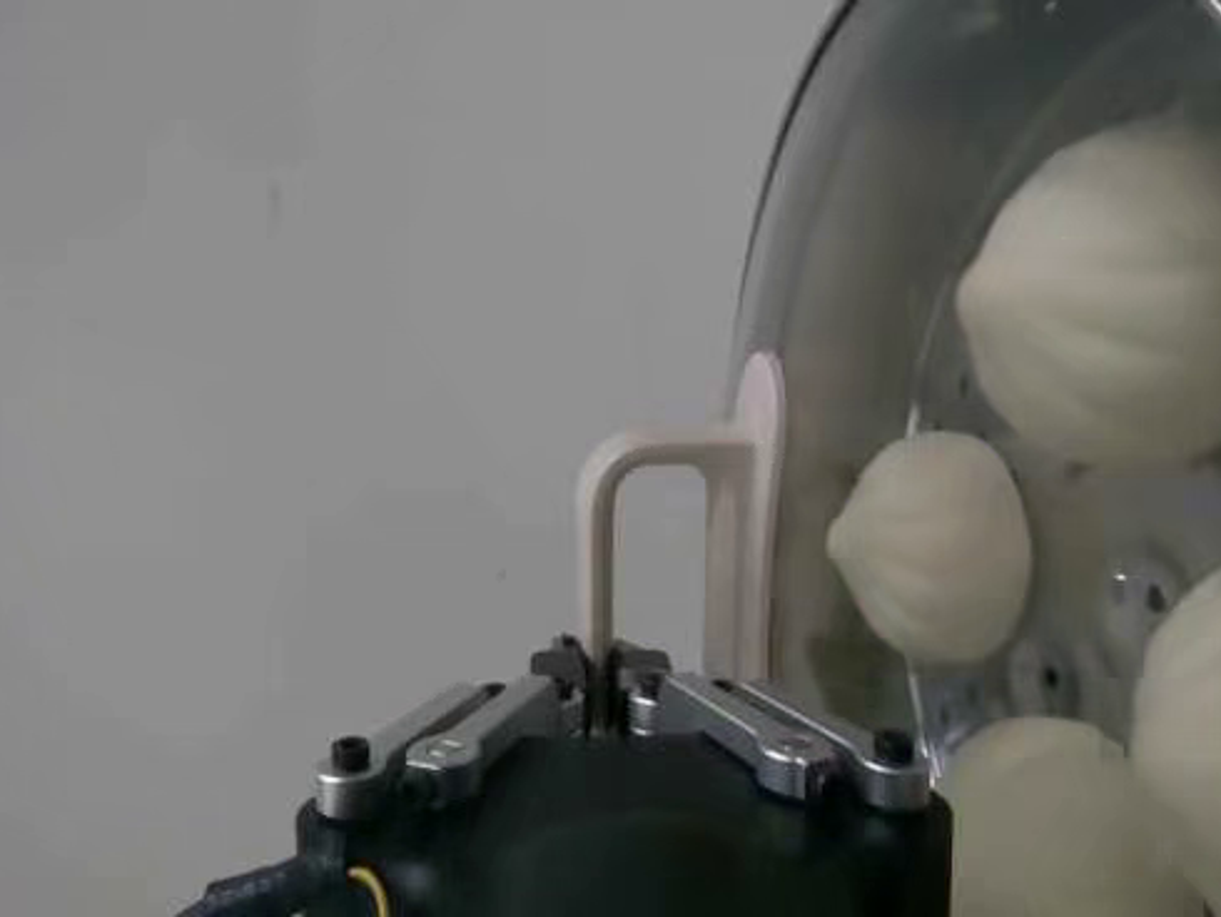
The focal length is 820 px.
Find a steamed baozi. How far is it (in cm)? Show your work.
Location: (930, 551)
Edges: (882, 449), (995, 649)
Size in the image = sqrt((995 - 882)^2 + (649 - 449)^2) = 230 px
Actual size: about 7.3 cm
Distance = focal length * actual size / size in the image = 820 * 7.3 / 230 = 26.0 cm
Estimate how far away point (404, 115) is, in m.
0.475
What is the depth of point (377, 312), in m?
0.488
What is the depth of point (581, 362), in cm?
49.4
